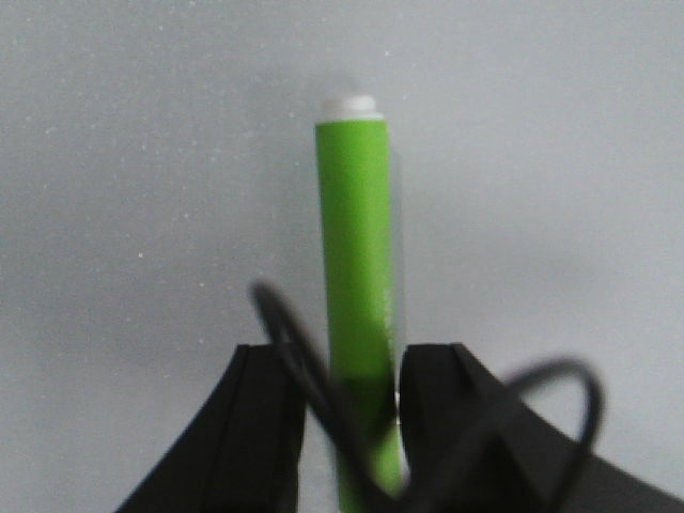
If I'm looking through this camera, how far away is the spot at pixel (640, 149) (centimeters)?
11.9 cm
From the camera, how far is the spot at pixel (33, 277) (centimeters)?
12.0 cm
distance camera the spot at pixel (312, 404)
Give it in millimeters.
96 mm
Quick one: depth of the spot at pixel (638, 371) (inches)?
5.0 in
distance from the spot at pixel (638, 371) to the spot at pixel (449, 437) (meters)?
0.071 m
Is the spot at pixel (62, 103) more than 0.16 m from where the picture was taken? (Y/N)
N
